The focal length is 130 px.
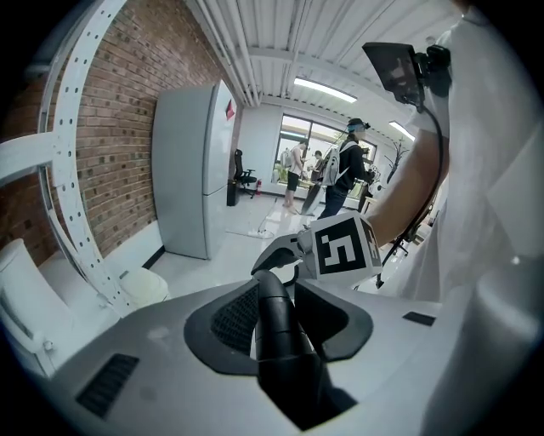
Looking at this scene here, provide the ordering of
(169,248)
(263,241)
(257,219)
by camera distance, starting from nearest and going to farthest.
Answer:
(169,248) → (263,241) → (257,219)

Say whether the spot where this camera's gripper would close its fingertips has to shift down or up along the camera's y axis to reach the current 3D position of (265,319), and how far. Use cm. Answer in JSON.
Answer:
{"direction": "down", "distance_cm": 3.2}

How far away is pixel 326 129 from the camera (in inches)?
136.14

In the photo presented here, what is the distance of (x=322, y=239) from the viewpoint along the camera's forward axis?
0.484ft

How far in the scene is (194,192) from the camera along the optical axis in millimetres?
886

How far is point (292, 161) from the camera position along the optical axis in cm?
272.6

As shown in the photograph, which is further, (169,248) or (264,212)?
(264,212)

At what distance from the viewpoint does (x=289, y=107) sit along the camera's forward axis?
9.918ft

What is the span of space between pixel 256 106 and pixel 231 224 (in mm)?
3339

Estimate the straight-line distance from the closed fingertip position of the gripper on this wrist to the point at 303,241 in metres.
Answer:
0.07

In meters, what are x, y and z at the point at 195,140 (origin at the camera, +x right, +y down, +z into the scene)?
(-0.557, -0.535, 0.742)

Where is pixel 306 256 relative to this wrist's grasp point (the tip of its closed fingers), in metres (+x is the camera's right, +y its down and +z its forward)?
(0.037, 0.004, 0.069)

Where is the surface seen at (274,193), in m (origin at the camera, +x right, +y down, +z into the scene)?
(-0.007, -0.721, 3.927)

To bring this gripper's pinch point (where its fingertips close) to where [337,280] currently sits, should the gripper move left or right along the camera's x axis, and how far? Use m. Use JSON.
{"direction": "right", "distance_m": 0.059}

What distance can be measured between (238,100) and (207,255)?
368.6cm

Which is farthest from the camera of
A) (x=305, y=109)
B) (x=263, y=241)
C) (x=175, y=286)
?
(x=305, y=109)

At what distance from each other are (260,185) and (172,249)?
9.704 ft

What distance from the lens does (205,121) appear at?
27.40 inches

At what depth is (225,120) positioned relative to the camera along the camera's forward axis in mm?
876

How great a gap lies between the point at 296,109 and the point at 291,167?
2.02 metres

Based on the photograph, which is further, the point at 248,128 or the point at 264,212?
the point at 248,128

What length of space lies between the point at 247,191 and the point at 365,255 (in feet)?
12.13

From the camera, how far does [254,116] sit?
308.6cm

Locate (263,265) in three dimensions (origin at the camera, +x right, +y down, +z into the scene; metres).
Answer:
(-0.022, 0.087, 0.223)

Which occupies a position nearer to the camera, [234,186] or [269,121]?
[234,186]

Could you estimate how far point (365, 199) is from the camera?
2970 mm

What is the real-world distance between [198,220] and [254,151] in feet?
10.33
